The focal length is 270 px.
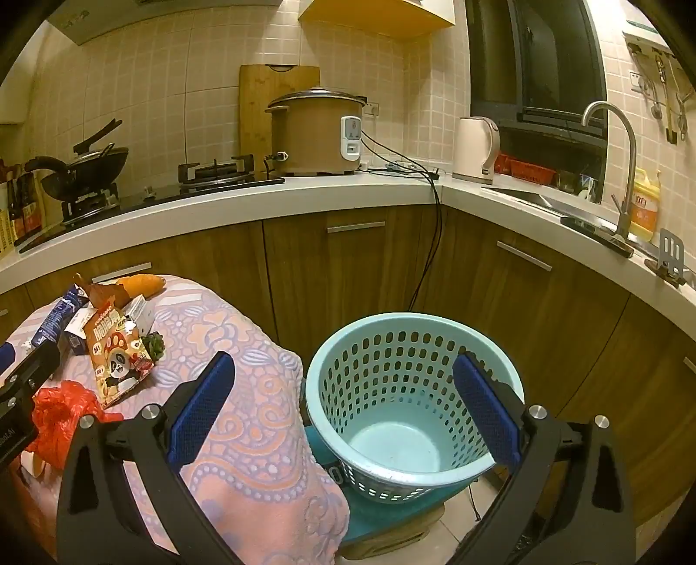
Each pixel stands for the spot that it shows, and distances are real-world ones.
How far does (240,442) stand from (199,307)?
0.20 meters

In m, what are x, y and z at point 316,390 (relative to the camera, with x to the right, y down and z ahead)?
(-0.034, 0.120, 0.279)

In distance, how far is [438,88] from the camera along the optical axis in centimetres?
88.9

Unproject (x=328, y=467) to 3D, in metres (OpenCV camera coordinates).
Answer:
(-0.030, 0.296, 0.354)

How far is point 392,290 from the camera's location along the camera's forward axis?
71.4 cm

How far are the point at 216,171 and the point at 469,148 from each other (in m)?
0.80

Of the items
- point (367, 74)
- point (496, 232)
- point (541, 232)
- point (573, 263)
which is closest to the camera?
point (573, 263)

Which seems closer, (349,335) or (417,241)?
(349,335)

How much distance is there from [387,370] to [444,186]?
1.504 feet

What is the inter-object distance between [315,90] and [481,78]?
1035 mm

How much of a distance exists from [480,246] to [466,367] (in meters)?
0.56

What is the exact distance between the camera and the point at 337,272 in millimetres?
607

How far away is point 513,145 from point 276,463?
1317 mm

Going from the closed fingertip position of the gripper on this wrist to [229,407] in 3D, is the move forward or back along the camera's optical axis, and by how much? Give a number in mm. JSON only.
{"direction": "forward", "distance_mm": 69}

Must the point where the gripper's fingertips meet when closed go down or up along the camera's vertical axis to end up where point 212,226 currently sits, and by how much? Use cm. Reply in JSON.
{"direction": "up", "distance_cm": 13.5}

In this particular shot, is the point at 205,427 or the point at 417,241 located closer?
the point at 205,427

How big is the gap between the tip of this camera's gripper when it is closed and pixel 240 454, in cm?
12.8

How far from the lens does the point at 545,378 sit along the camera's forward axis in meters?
0.44

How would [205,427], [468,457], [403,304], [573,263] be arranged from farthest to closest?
[403,304], [573,263], [468,457], [205,427]

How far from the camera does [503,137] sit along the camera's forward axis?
0.94 m

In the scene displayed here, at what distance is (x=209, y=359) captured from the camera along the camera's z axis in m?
0.24

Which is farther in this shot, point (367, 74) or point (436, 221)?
point (367, 74)

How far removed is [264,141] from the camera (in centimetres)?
83.8

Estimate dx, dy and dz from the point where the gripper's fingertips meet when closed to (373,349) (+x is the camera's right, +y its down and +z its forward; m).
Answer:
(0.040, 0.067, 0.278)

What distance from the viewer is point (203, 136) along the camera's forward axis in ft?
2.53

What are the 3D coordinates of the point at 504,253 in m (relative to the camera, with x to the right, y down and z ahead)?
(0.344, -0.065, 0.510)

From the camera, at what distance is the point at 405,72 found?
963 millimetres
